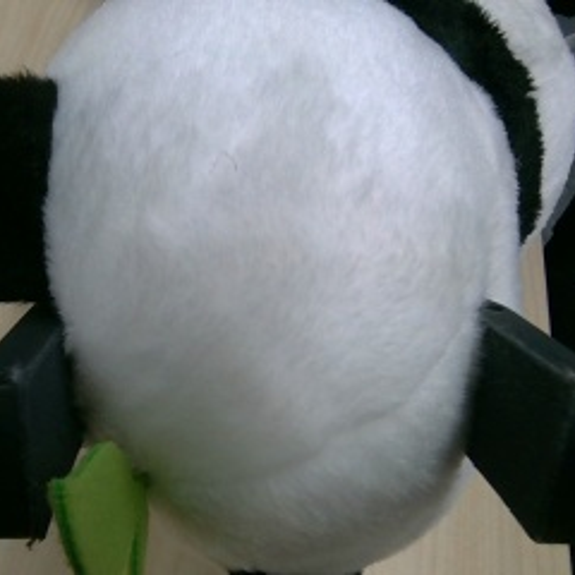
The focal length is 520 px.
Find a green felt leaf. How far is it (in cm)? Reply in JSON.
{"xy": [97, 497], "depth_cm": 7.1}
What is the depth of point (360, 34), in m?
0.081
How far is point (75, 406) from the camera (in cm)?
8.7
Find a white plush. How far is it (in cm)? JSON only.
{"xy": [283, 209], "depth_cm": 7.4}
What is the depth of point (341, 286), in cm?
7.4
